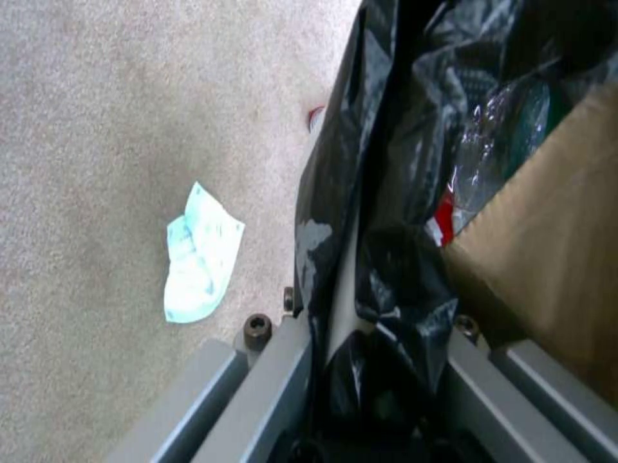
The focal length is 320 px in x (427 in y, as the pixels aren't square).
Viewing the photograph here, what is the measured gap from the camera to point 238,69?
0.464 meters

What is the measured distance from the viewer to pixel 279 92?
1.749 ft

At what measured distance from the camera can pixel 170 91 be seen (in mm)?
379

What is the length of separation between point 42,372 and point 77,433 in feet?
0.188

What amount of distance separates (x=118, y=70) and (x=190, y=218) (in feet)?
0.466

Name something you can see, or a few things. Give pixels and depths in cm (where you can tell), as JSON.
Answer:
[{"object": "black bag liner", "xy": [380, 282]}, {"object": "crumpled pale wrapper", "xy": [200, 253], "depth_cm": 39.5}]

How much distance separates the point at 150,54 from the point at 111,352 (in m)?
0.252

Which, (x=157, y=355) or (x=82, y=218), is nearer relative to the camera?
(x=82, y=218)

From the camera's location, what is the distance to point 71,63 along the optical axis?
304 millimetres

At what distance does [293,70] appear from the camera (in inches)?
22.69

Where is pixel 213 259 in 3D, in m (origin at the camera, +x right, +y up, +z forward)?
(-0.124, -0.029, 0.409)

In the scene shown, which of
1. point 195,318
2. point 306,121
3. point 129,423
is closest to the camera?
point 129,423

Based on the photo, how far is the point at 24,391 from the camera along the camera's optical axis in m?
0.274

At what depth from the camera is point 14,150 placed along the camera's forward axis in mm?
271

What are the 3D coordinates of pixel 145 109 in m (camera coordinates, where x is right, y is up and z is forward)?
(-0.186, 0.103, 0.356)

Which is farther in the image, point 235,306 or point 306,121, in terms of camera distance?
point 306,121

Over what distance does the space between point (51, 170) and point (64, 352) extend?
5.11 inches

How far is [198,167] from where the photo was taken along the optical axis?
0.406m
